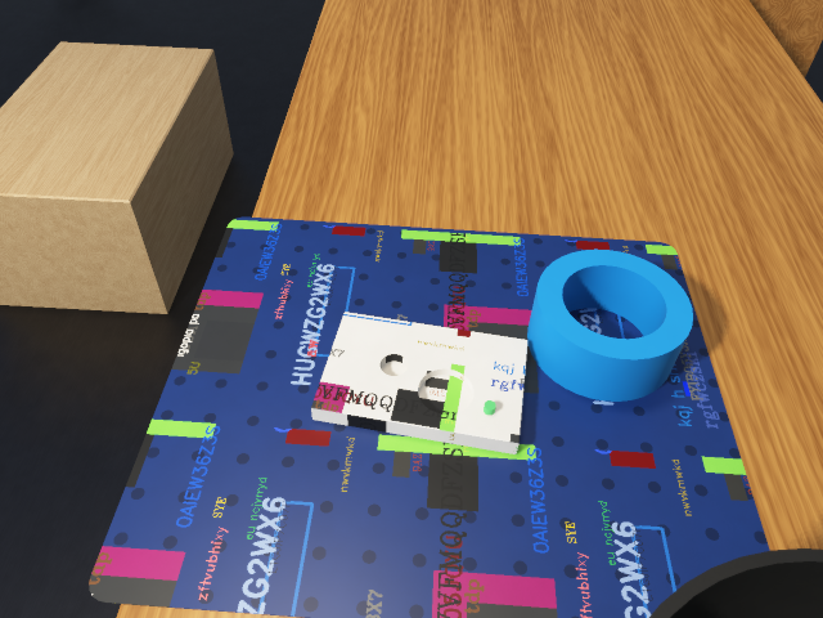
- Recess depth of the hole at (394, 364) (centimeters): 0.8
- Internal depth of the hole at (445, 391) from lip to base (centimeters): 0.7
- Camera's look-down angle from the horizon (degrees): 46
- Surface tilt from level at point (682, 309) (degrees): 0
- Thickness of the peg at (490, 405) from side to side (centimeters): 0.8
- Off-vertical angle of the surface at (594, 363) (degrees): 0
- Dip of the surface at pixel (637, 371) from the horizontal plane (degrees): 90
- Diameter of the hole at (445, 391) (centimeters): 4.0
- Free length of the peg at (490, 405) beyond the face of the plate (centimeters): 0.6
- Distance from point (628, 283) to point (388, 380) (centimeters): 20.5
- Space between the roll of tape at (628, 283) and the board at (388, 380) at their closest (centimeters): 0.4
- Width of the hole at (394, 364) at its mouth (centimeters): 2.1
